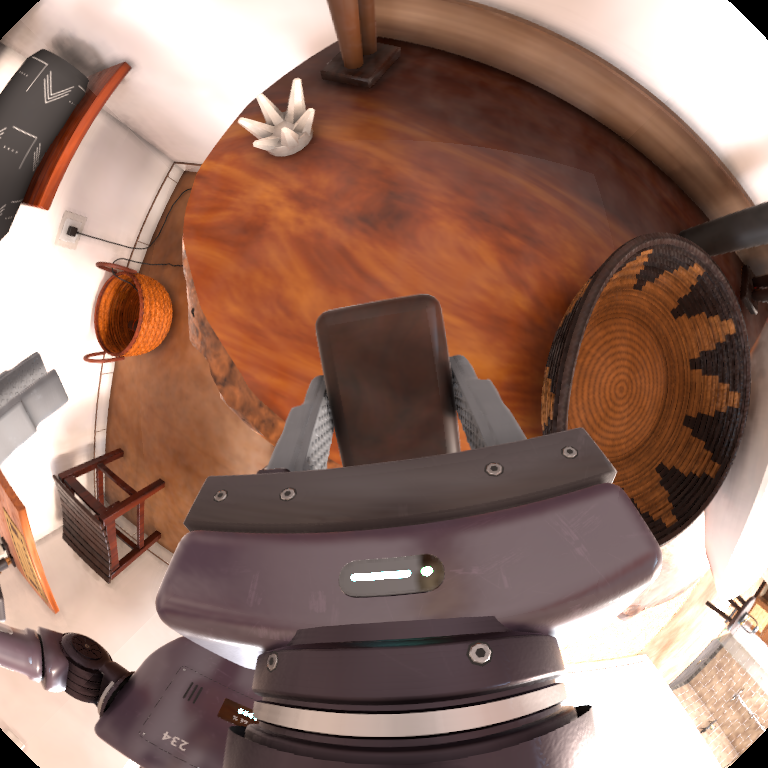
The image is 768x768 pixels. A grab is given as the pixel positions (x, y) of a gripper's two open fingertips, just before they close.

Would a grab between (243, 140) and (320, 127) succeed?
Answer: Yes

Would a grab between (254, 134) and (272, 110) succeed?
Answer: No

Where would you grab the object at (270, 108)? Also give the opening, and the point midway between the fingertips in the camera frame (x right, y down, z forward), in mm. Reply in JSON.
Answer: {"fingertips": [[250, 143], [318, 101]], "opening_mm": 89, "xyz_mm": [-109, -287, 242]}

